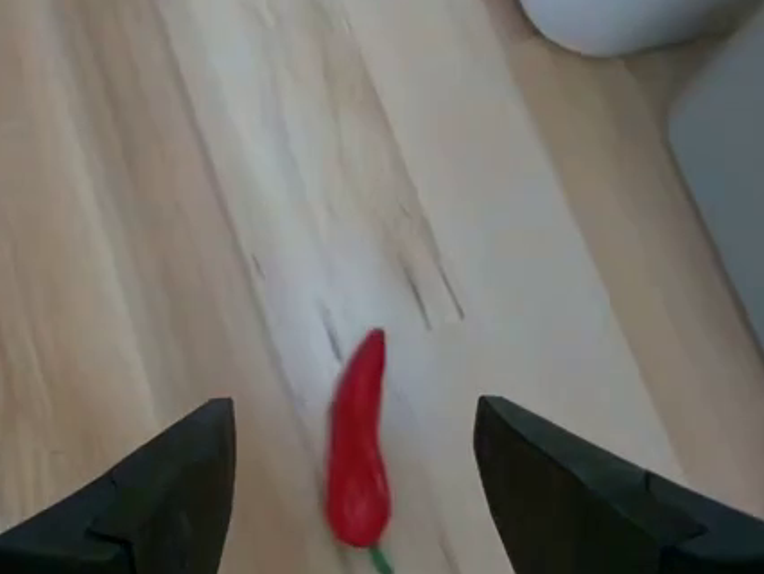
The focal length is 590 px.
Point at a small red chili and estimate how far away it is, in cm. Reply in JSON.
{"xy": [355, 474], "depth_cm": 14.5}
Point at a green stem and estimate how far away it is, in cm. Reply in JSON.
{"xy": [379, 558], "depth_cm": 14.9}
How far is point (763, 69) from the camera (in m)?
0.145
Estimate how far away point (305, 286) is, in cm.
16.3
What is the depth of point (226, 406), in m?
0.105
